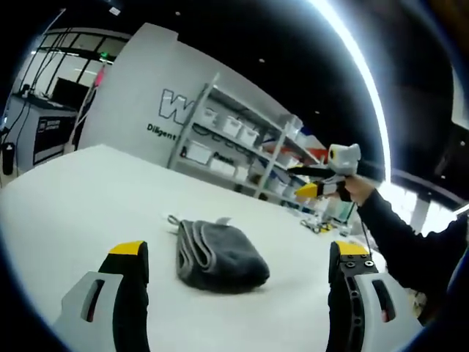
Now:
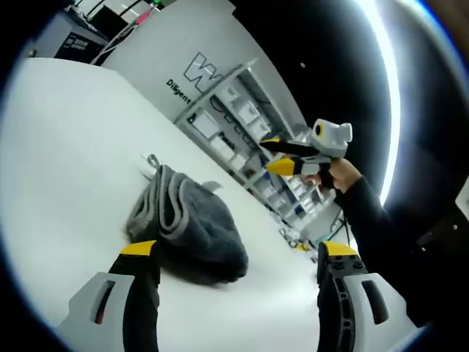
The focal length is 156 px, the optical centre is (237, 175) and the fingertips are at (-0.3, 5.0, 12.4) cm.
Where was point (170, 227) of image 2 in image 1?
[207, 265]
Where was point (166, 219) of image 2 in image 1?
[202, 260]
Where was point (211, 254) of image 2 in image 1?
[238, 272]
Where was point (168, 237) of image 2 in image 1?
[207, 271]
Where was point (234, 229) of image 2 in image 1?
[252, 247]
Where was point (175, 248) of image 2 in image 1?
[213, 275]
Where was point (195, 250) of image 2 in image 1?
[226, 273]
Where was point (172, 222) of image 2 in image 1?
[207, 261]
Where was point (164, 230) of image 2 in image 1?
[203, 268]
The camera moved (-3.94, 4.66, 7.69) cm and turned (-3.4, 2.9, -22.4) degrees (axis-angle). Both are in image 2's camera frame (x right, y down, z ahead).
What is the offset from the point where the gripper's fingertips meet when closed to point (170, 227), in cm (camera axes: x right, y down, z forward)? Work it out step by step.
In image 1: (207, 265)
Lens distortion: too large to triangulate
Depth by eye: about 15.4 cm
Right of the camera: about -7.4 cm
Down from the camera: about 5.8 cm
From the fingertips = (right, down, depth) - fingertips = (-7.4, 5.8, 15.4) - (-0.3, 5.0, 12.4) = (-7.1, 0.8, 3.0) cm
Between the fingers? no
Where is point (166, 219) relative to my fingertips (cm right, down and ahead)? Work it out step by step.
In image 1: (202, 260)
Lens distortion: too large to triangulate
Depth by eye: about 17.0 cm
Right of the camera: about -8.6 cm
Down from the camera: about 5.3 cm
From the fingertips = (right, down, depth) - fingertips = (-8.6, 5.3, 17.0) - (-0.3, 5.0, 12.4) = (-8.3, 0.3, 4.6) cm
Between the fingers? no
